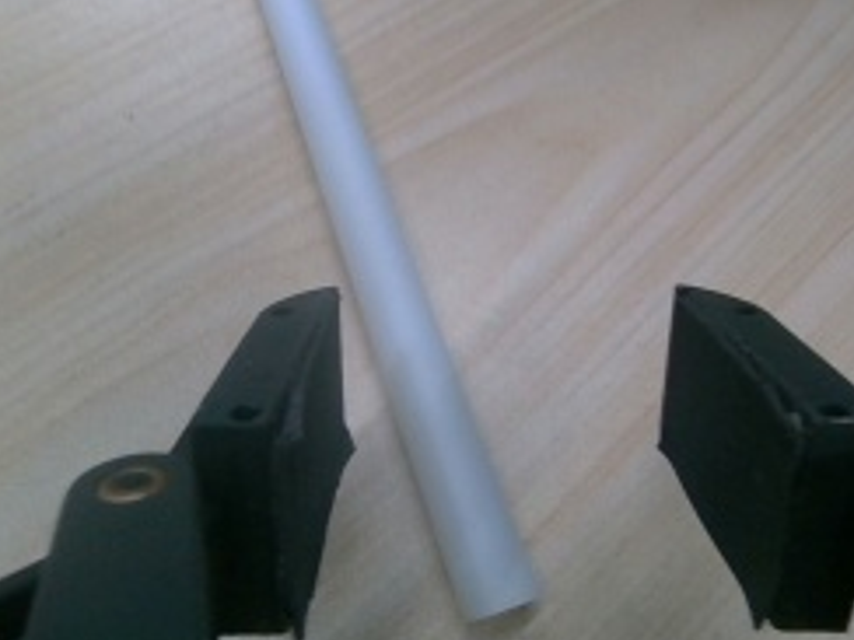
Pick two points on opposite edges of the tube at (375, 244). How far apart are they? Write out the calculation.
True size ≈ 1.3 cm
Opposite edges: (342, 257), (405, 234)
Size in the image = √((405 − 342)² + (257 − 234)²) = 67 px
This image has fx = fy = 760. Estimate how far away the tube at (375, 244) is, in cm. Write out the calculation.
Distance from the camera = focal length × true size / size in the image = 760 × 1.3 / 67 = 14.7 cm
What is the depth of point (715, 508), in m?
0.09
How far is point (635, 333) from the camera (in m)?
0.14
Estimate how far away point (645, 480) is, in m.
0.13
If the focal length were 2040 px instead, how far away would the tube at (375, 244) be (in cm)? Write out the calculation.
Distance from the camera = focal length × true size / size in the image = 2040 × 1.3 / 67 = 39.6 cm
